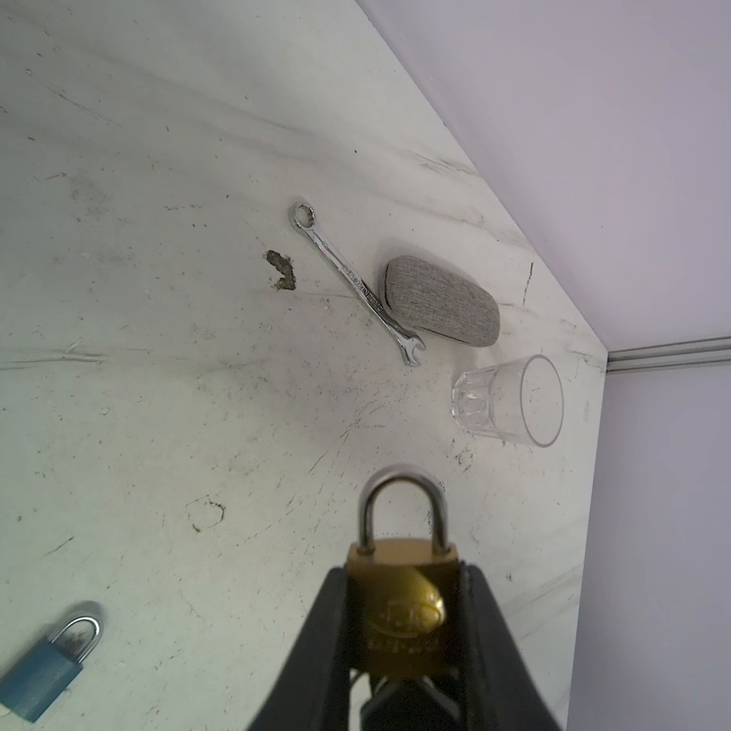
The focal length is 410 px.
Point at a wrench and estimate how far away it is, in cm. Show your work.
Pixel: (304, 219)
Opposite edges: (296, 204), (416, 355)
Apparent span = sqrt((416 - 296)^2 + (355 - 204)^2) = 193 px
True span ≈ 16.5 cm
Distance = focal length * true span / apparent span = 410 * 16.5 / 193 = 35.1 cm
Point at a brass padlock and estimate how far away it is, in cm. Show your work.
Pixel: (402, 572)
Opposite edges: (346, 571), (458, 571)
Apparent span = 458 - 346 = 112 px
True span ≈ 2.4 cm
Distance = focal length * true span / apparent span = 410 * 2.4 / 112 = 8.8 cm
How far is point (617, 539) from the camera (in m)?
0.655
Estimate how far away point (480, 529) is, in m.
0.454
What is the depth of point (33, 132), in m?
0.224
